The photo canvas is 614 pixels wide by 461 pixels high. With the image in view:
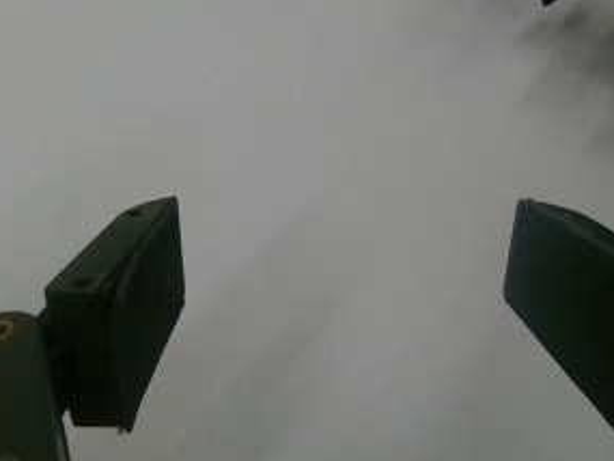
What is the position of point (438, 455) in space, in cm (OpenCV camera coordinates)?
(4.6, 7.8, 16.4)

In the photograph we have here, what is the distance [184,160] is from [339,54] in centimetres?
11.2

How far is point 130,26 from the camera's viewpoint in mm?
245

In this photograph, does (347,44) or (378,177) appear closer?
(378,177)

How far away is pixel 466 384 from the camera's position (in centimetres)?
17.9

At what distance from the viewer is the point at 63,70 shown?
224 millimetres

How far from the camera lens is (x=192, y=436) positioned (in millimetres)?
155

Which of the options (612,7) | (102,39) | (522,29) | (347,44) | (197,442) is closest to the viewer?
(197,442)

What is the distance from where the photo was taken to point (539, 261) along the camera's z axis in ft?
0.30

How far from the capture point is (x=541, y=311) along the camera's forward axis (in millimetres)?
92

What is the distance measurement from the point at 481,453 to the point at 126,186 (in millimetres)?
172

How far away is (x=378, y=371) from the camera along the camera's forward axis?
0.575 feet

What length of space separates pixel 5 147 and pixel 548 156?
0.26 m

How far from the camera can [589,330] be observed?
0.263ft

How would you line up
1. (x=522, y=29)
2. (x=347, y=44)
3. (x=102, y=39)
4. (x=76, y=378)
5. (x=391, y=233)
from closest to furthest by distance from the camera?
1. (x=76, y=378)
2. (x=391, y=233)
3. (x=102, y=39)
4. (x=347, y=44)
5. (x=522, y=29)

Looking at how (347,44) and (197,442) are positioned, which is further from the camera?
(347,44)

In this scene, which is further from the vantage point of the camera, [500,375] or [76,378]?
[500,375]

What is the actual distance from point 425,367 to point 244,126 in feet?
0.44

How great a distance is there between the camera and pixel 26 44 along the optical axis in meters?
0.23

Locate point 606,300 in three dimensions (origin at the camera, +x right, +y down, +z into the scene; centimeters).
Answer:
(4.9, 1.1, 7.7)

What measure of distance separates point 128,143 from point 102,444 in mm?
124

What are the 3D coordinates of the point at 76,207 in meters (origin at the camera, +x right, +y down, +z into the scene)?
(-0.094, -0.009, 0.188)

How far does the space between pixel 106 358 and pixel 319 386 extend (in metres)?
0.11
